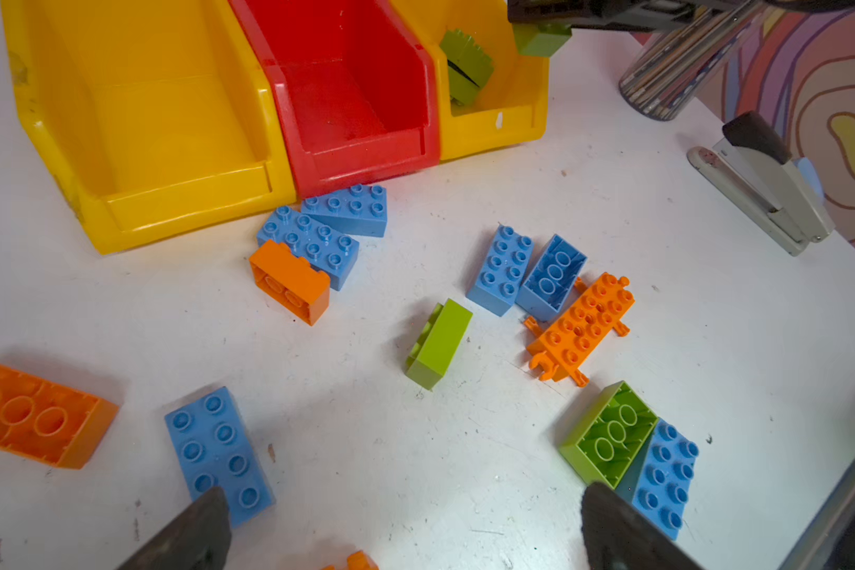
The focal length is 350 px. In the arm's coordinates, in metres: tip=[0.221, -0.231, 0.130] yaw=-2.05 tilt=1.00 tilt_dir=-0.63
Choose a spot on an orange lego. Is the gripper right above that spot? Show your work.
Orange lego: at (0, 407)
Going straight down, the gripper lands at: (349, 513)
Gap right in the picture ~ -0.175 m
Gap up in the picture ~ 0.042 m
Picture right, in the arm's axes = (cos(yaw), sin(yaw)) = (cos(-2.05), sin(-2.05)) = (-0.461, -0.887)
Picture up, in the arm's axes = (-sin(yaw), cos(yaw)) = (0.887, -0.461)
Move = gap right * picture right + gap up * picture up = -0.175 * (-0.461, -0.887) + 0.042 * (0.887, -0.461) = (0.118, 0.136) m
Target = tip + move = (0.221, -0.231) + (0.118, 0.136) = (0.339, -0.095) m
Distance to move = sqrt(0.118**2 + 0.136**2) = 0.180 m
Lined up (within 0.02 m)? 0.180 >= 0.02, so no
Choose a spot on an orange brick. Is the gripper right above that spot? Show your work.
Orange brick: at (287, 278)
Going straight down, the gripper lands at: (349, 513)
Gap right in the picture ~ -0.050 m
Gap up in the picture ~ 0.118 m
Picture right, in the arm's axes = (cos(yaw), sin(yaw)) = (cos(-2.05), sin(-2.05)) = (-0.461, -0.887)
Picture up, in the arm's axes = (-sin(yaw), cos(yaw)) = (0.887, -0.461)
Move = gap right * picture right + gap up * picture up = -0.050 * (-0.461, -0.887) + 0.118 * (0.887, -0.461) = (0.128, -0.010) m
Target = tip + move = (0.221, -0.231) + (0.128, -0.010) = (0.349, -0.241) m
Distance to move = sqrt(0.128**2 + (-0.010)**2) = 0.128 m
Lined up (within 0.02 m)? 0.128 >= 0.02, so no
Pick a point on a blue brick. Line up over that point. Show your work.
Blue brick: at (206, 429)
Going straight down, the gripper lands at: (349, 513)
Gap right in the picture ~ -0.080 m
Gap up in the picture ~ 0.036 m
Picture right, in the arm's axes = (cos(yaw), sin(yaw)) = (cos(-2.05), sin(-2.05)) = (-0.461, -0.887)
Picture up, in the arm's axes = (-sin(yaw), cos(yaw)) = (0.887, -0.461)
Move = gap right * picture right + gap up * picture up = -0.080 * (-0.461, -0.887) + 0.036 * (0.887, -0.461) = (0.069, 0.054) m
Target = tip + move = (0.221, -0.231) + (0.069, 0.054) = (0.290, -0.177) m
Distance to move = sqrt(0.069**2 + 0.054**2) = 0.088 m
Lined up before the move (within 0.02 m)? 0.088 >= 0.02, so no
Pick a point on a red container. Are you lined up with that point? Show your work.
Red container: at (346, 64)
Going straight down, the gripper lands at: (349, 513)
Gap right in the picture ~ -0.030 m
Gap up in the picture ~ 0.373 m
Picture right, in the arm's axes = (cos(yaw), sin(yaw)) = (cos(-2.05), sin(-2.05)) = (-0.461, -0.887)
Picture up, in the arm's axes = (-sin(yaw), cos(yaw)) = (0.887, -0.461)
Move = gap right * picture right + gap up * picture up = -0.030 * (-0.461, -0.887) + 0.373 * (0.887, -0.461) = (0.345, -0.145) m
Target = tip + move = (0.221, -0.231) + (0.345, -0.145) = (0.566, -0.376) m
Distance to move = sqrt(0.345**2 + (-0.145)**2) = 0.374 m
Lined up (within 0.02 m)? 0.374 >= 0.02, so no
